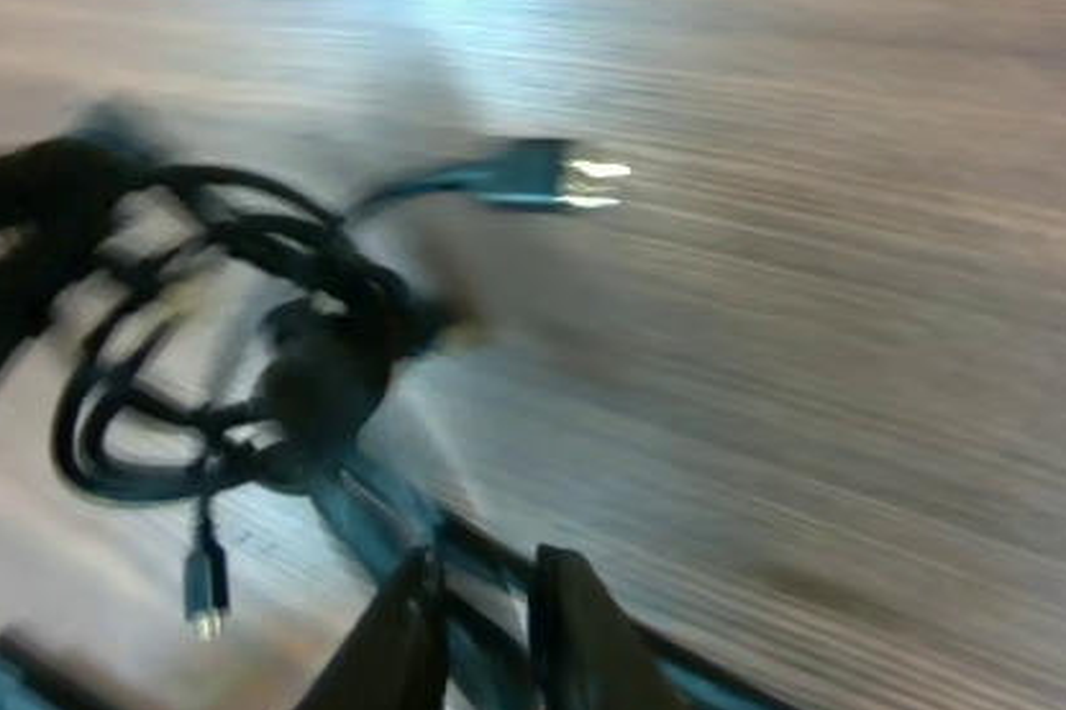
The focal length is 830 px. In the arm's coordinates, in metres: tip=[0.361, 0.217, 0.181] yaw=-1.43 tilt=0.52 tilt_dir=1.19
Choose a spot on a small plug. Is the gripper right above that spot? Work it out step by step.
Small plug: at (539, 178)
Spot straight below the gripper: (772, 301)
Offset right in the image ≈ -0.081 m
Offset up in the image ≈ 0.036 m
Image right, in the arm's axes = (cos(yaw), sin(yaw)) = (cos(-1.43), sin(-1.43)) = (0.140, -0.990)
Image up, in the arm's axes = (-sin(yaw), cos(yaw)) = (0.990, 0.140)
Move = offset right * image right + offset up * image up = -0.081 * (0.140, -0.990) + 0.036 * (0.990, 0.140) = (0.024, 0.085) m
New position = tip + move = (0.361, 0.217) + (0.024, 0.085) = (0.385, 0.302) m
Length of the move = sqrt(0.024^2 + 0.085^2) = 0.088 m
Lined up (within 0.02 m)? 0.088 >= 0.02, so no
